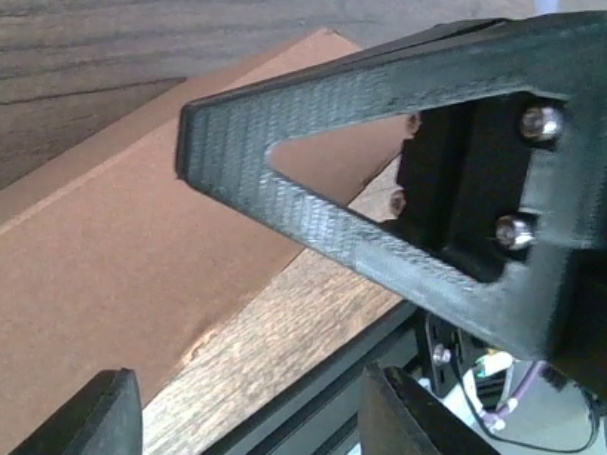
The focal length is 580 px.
<question>Find the distance between the spot at pixel [471, 454] and the camera.</question>
<answer>2.6 inches.</answer>
<question>closest to cam between the spot at pixel [383, 313] and the spot at pixel [46, 309]?</question>
<answer>The spot at pixel [46, 309].</answer>
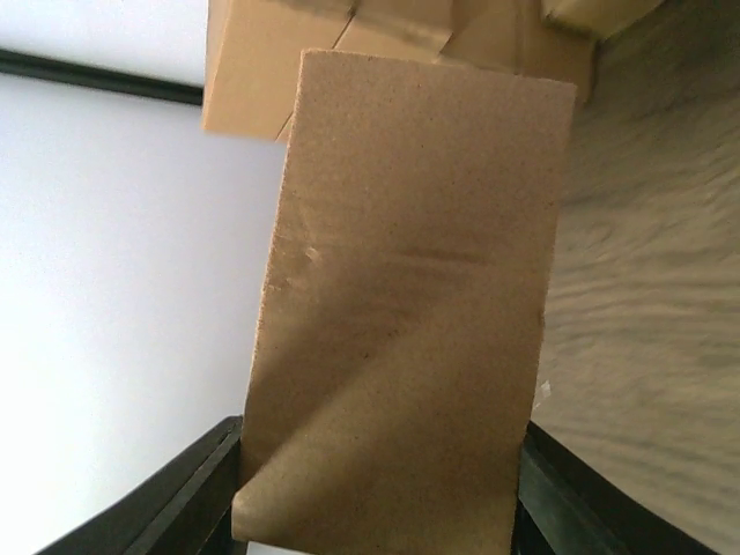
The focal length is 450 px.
<question>Find the distance between the spot at pixel [710, 96] and the camera.</question>
<answer>9.8 inches.</answer>
<question>closest to cam between the spot at pixel [411, 494] and the spot at pixel [302, 45]?</question>
<answer>The spot at pixel [411, 494].</answer>
